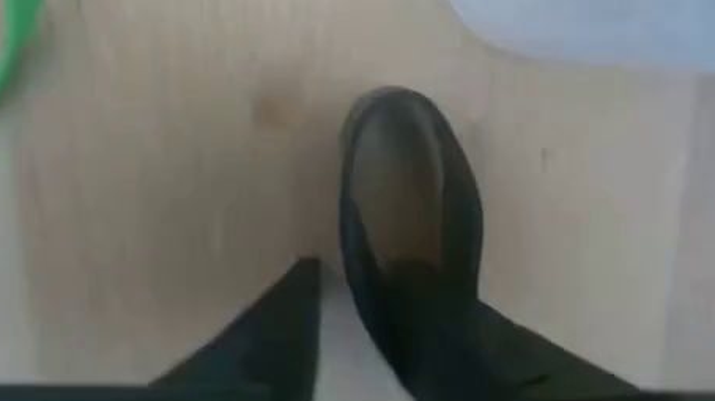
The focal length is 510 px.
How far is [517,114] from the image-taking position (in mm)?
103

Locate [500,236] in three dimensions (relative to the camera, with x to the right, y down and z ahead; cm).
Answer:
(2.8, 0.7, 10.6)

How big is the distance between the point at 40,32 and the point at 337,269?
6.8cm

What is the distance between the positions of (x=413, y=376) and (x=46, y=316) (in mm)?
71

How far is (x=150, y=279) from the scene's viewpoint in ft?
0.31

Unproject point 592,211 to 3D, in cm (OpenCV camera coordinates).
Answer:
(4.9, 0.2, 11.1)

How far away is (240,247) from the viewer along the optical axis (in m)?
0.10

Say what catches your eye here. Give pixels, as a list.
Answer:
- small black rubber band [405,189]

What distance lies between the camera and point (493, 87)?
0.10 m

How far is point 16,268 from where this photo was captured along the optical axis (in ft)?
0.29

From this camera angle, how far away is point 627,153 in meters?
0.11

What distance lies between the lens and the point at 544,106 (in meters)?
0.10

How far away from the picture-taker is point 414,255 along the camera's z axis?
0.10 meters

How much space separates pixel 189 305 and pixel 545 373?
65mm

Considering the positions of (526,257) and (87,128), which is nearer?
(87,128)

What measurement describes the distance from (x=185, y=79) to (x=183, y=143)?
0.01m

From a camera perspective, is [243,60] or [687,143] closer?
[243,60]
